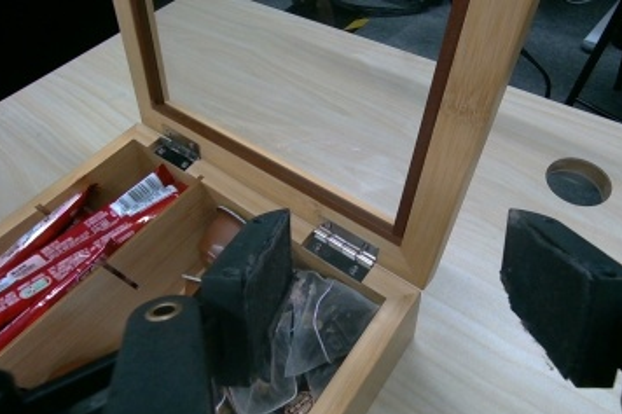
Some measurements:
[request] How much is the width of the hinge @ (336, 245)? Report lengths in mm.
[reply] 18 mm.
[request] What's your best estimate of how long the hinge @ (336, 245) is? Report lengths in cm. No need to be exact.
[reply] 4 cm.
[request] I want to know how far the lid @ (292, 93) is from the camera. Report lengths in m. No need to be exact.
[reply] 0.21 m.
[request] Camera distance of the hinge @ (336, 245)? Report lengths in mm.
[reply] 200 mm.
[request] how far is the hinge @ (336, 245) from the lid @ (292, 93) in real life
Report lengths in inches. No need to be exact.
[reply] 3 in.
